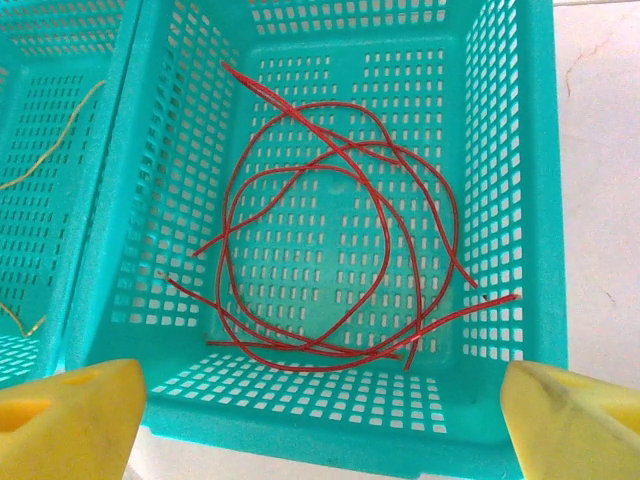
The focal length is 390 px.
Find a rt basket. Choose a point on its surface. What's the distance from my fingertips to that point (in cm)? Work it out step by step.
Where the fingertips would meet: pixel (323, 380), depth ≈ 9.4 cm
Rt basket: pixel (456, 75), depth ≈ 32.1 cm
Ahead = object depth - fingertip depth = 32.1 - 9.4 = 22.7 cm
Right of the fingertips ≈ 11.2 cm
Down from the fingertips ≈ -16.9 cm
Distance = √(ahead² + right² + down²) = √(22.7² + 11.2² + (-16.9)²) = 30.4 cm
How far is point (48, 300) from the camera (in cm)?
35.5
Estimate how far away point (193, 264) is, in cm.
30.8
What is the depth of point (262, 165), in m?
0.343
